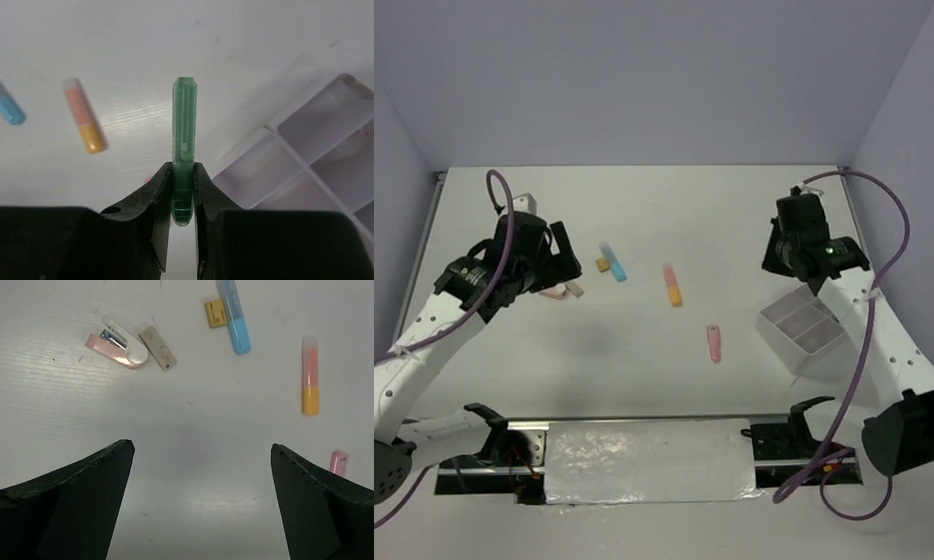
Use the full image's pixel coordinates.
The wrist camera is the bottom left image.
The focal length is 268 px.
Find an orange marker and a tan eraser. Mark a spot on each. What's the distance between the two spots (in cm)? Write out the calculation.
Orange marker: at (309, 376), depth ~ 39.8 cm
Tan eraser: at (213, 314), depth ~ 34.3 cm
Offset in the image plane ~ 16.2 cm
Depth offset = 39.8 - 34.3 = 5.5 cm
Straight-line distance = sqrt(offset in the image plane**2 + depth offset**2) = sqrt(16.2**2 + 5.5**2) = 17.1 cm
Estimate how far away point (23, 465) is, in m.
0.302
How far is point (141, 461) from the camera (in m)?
0.346
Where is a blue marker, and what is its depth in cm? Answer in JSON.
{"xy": [233, 310], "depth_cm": 35.0}
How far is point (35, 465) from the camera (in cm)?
30.6
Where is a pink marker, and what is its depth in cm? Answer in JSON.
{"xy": [337, 461], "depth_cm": 44.6}
